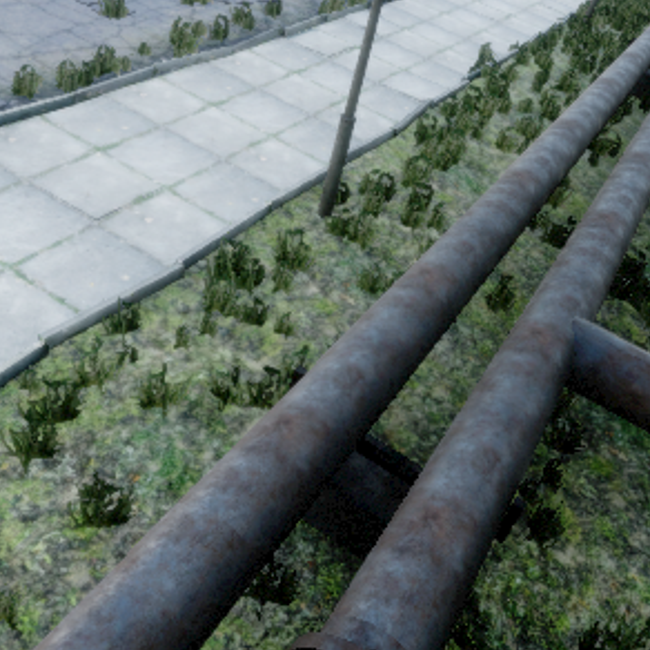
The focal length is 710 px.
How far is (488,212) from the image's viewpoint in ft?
22.1

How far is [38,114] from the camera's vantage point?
872 cm

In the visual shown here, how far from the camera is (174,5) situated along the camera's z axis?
1213 cm

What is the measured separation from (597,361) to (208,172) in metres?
5.12

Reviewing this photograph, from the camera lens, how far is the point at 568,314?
19.0 feet

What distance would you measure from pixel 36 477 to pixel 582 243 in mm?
5035

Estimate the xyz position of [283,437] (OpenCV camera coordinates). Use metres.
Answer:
(-0.22, 0.63, 4.37)

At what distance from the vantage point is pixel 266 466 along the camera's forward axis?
4.21 m

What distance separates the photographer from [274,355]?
21.8 ft

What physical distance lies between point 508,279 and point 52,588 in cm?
503

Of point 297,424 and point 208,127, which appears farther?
point 208,127

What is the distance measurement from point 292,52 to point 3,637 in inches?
381

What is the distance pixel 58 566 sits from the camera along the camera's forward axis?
4.99 meters

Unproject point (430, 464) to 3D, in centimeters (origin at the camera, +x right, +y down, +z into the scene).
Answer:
(69, 85, 462)

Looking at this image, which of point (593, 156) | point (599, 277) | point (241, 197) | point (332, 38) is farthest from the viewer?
point (332, 38)

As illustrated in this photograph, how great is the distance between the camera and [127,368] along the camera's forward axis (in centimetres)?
623

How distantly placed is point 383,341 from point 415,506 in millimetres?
1264

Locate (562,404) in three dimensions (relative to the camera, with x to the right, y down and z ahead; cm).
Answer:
(227, 72, 669)

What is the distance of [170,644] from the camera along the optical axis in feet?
11.7

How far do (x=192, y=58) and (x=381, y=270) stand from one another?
16.5ft

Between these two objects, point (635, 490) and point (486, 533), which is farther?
point (635, 490)

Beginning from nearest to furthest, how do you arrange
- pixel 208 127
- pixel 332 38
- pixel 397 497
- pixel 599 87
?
pixel 397 497 < pixel 208 127 < pixel 599 87 < pixel 332 38
